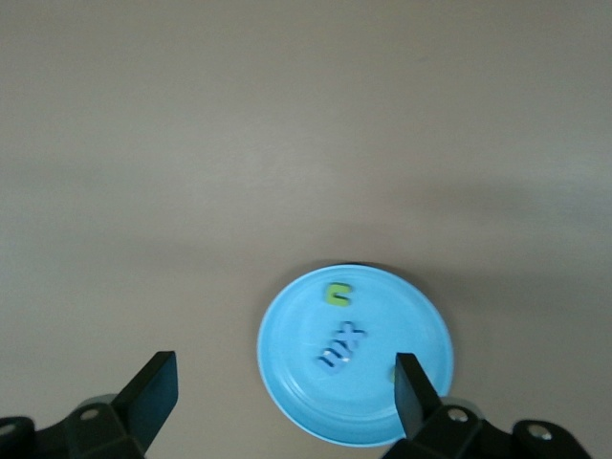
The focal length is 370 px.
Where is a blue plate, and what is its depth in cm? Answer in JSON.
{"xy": [335, 330], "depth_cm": 40.2}
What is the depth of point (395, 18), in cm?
35.8
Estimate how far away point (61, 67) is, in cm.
42.6
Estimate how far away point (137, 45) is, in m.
0.41
